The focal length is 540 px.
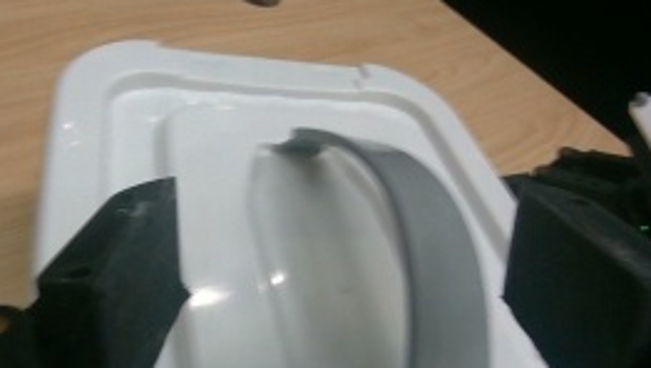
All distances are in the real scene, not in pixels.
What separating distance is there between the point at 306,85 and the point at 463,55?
360 mm

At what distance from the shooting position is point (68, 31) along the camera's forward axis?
415 mm

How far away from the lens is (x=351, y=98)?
281 mm

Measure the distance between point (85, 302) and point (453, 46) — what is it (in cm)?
57.7

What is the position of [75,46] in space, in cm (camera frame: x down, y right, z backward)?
(-10.6, -19.2, -40.5)

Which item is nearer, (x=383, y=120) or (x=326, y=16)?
(x=383, y=120)

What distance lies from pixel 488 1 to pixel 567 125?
1.421 feet

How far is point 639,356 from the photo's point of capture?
69 mm

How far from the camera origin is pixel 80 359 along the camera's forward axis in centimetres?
6.6

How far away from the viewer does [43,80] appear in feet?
1.21

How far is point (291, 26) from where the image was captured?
52.2 cm

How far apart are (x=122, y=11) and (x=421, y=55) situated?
11.36 inches

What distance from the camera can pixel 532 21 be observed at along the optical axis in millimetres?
846

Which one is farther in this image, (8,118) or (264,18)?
(264,18)

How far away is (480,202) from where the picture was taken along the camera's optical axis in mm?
254

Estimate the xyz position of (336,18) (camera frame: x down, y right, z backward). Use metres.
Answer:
(-0.169, 0.011, -0.559)

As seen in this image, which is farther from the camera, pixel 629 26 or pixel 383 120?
pixel 629 26
